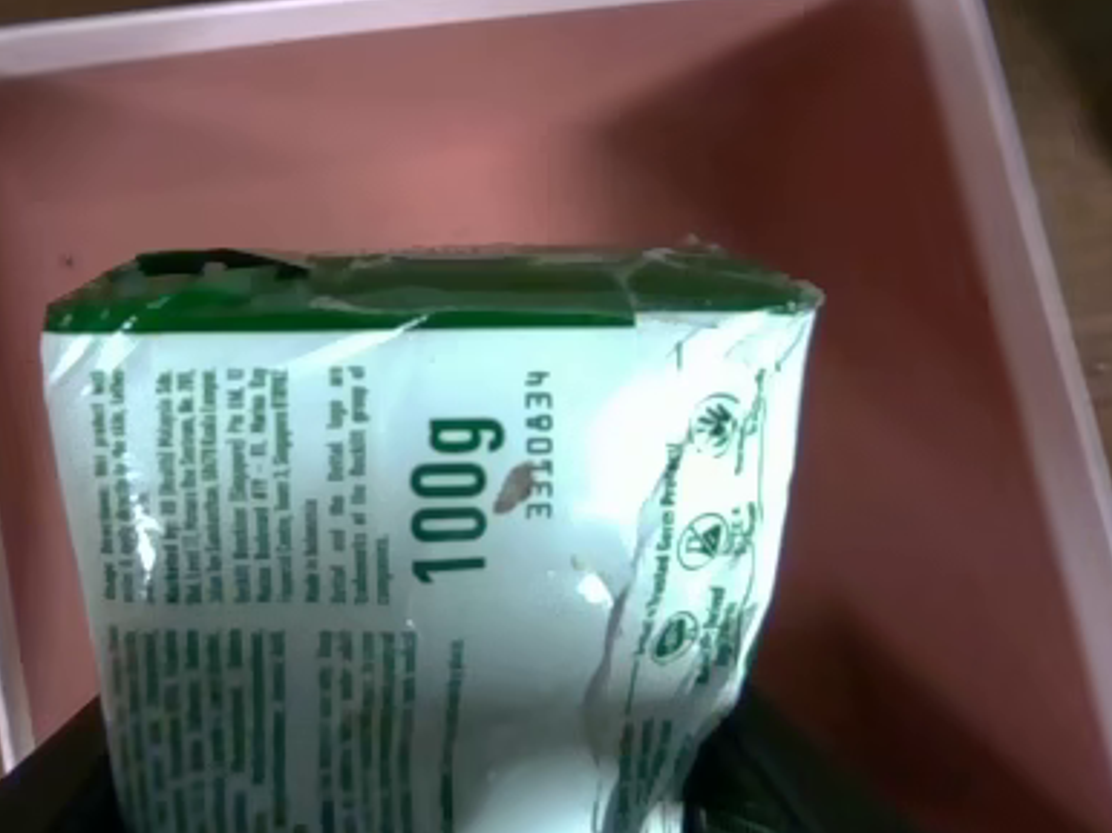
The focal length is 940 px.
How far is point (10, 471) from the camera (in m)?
0.148
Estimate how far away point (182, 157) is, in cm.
20.8
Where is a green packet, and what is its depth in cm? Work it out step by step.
Pixel: (424, 462)
Endpoints: (80, 562), (777, 557)
Apparent size = √((777 - 80)² + (562 - 557)²) = 697 px
Actual size ≈ 5.0 cm
Depth = focal length × actual size / apparent size = 940 × 5.0 / 697 = 6.7 cm
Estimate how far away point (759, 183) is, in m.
0.256
